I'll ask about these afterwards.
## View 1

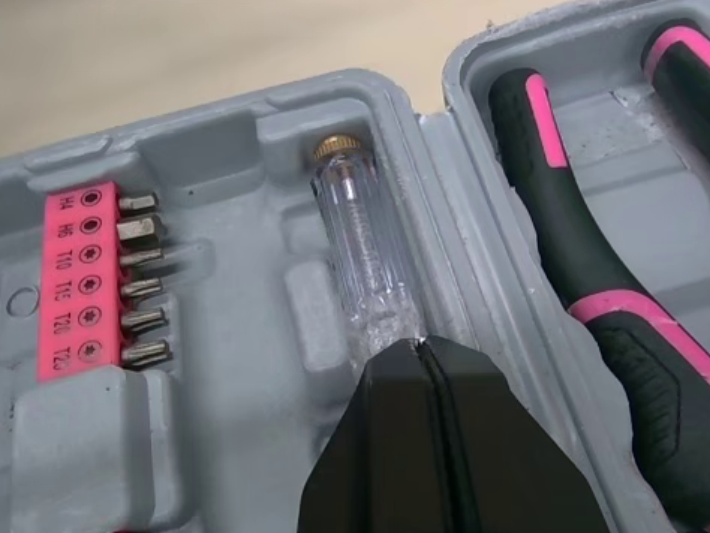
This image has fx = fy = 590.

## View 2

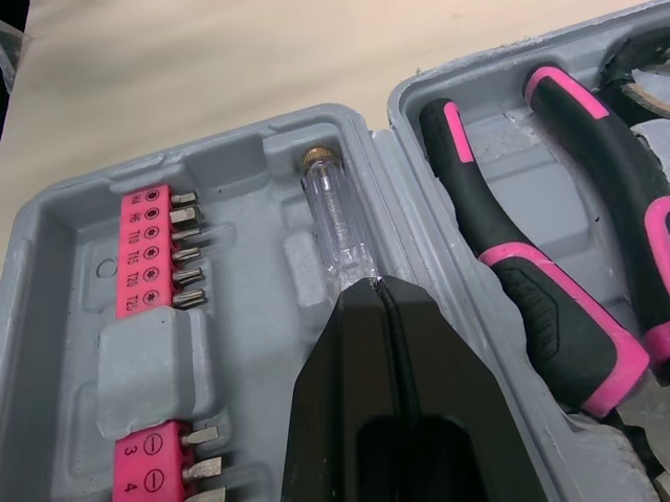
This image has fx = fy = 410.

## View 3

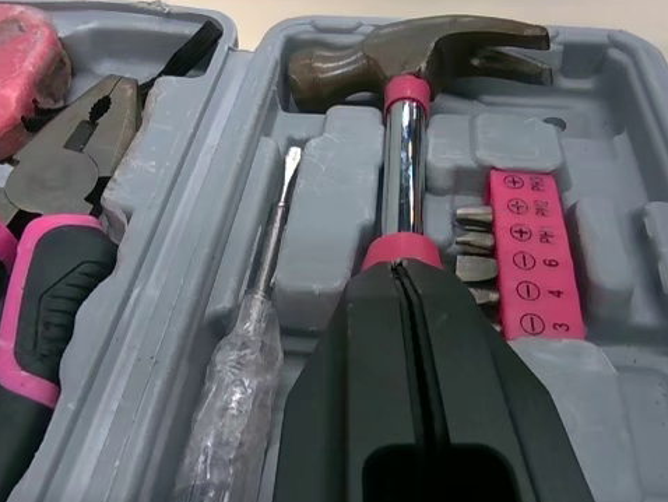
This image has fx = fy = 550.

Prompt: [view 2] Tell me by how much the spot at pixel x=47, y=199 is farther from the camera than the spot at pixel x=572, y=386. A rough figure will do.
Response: about 5 cm

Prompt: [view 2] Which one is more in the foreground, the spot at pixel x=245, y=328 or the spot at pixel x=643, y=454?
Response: the spot at pixel x=643, y=454

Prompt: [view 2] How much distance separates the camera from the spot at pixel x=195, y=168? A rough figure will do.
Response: about 14 cm

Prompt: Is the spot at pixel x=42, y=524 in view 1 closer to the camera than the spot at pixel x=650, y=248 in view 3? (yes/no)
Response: yes

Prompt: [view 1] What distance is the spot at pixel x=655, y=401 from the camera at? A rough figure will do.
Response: about 9 cm

